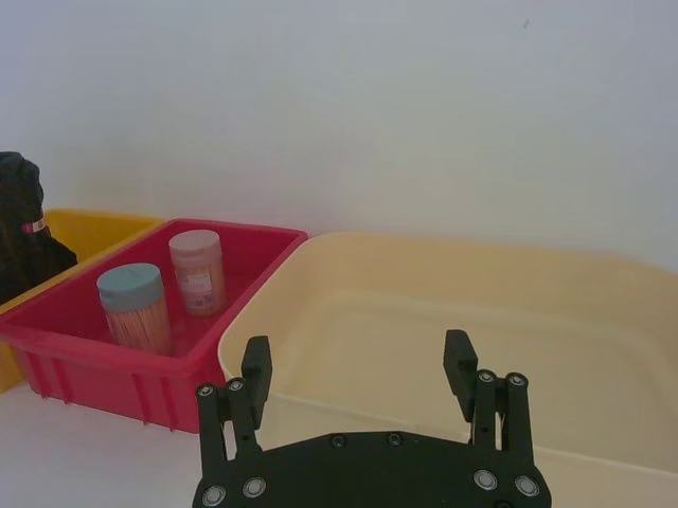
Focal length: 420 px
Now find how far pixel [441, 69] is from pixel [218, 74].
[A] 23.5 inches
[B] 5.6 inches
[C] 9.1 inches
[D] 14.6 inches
[C]
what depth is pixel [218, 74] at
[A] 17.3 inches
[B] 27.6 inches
[A]
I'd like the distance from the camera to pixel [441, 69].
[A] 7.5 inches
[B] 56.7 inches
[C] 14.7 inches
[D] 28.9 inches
[C]
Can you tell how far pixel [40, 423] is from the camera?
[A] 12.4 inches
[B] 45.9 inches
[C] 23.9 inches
[A]
